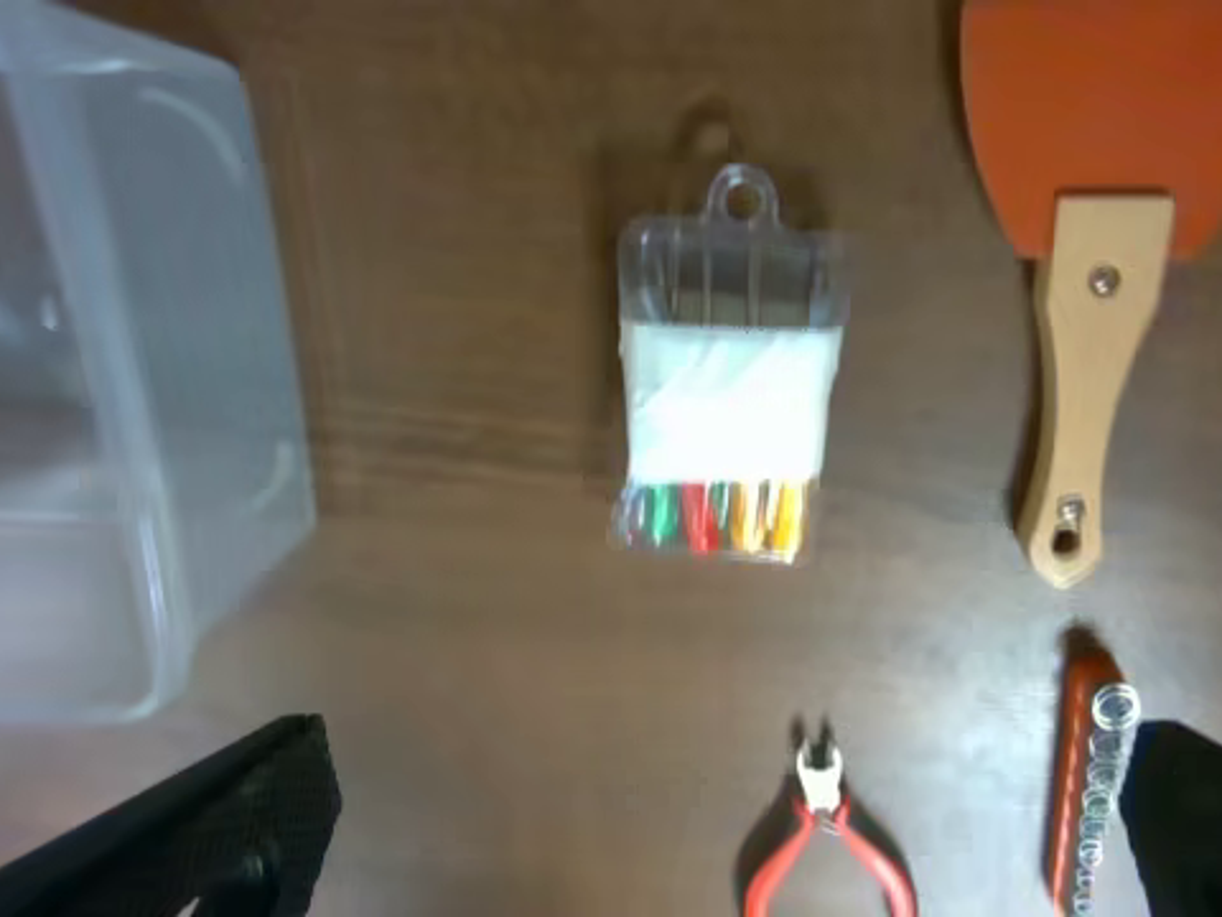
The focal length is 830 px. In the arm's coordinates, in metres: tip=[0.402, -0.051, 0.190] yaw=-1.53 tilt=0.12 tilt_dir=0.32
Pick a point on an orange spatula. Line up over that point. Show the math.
Orange spatula: pixel (1131, 92)
Spot straight below the gripper: (741, 403)
Error right in the image: about 0.112 m
Error up in the image: about 0.089 m
Image right, in the arm's axes = (cos(yaw), sin(yaw)) = (cos(-1.53), sin(-1.53)) = (0.041, -0.999)
Image up, in the arm's axes = (-sin(yaw), cos(yaw)) = (0.999, 0.041)
Move = error right * image right + error up * image up = 0.112 * (0.041, -0.999) + 0.089 * (0.999, 0.041) = (0.094, -0.108) m
Goal = tip + move = (0.402, -0.051) + (0.094, -0.108) = (0.496, -0.159) m
Length of the move = sqrt(0.094^2 + (-0.108)^2) = 0.143 m
Already lined up (within 0.02 m)? 0.143 >= 0.02, so no
